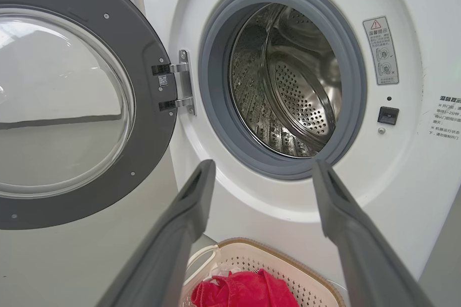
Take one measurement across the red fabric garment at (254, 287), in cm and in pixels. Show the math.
Actual span ≈ 17.3 cm
Endpoints: (195, 287), (287, 287)
Apparent span = 287 - 195 = 92 px
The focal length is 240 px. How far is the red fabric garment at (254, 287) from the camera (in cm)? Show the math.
Distance = focal length · actual span / apparent span = 240 · 17.3 / 92 = 45.1 cm
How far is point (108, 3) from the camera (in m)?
0.393
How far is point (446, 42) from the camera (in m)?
0.239
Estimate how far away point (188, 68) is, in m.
0.510
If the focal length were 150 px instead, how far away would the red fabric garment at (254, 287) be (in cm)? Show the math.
Distance = focal length · actual span / apparent span = 150 · 17.3 / 92 = 28.2 cm
